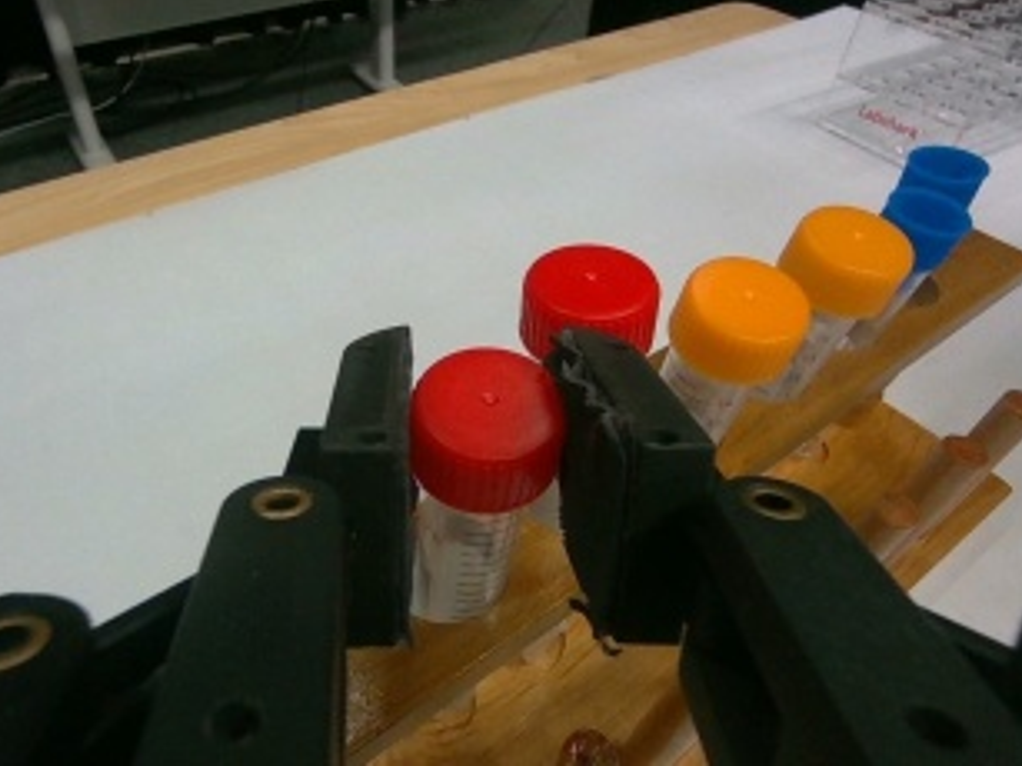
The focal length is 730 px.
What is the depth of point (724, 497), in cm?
7.1
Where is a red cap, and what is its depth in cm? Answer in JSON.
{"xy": [487, 407], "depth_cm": 9.3}
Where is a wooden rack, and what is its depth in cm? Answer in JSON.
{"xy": [457, 681], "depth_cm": 11.7}
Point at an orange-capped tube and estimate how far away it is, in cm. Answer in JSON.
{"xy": [737, 331], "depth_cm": 11.7}
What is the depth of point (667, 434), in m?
0.074
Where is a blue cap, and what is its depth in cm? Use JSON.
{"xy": [923, 211], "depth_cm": 15.0}
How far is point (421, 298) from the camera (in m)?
0.319
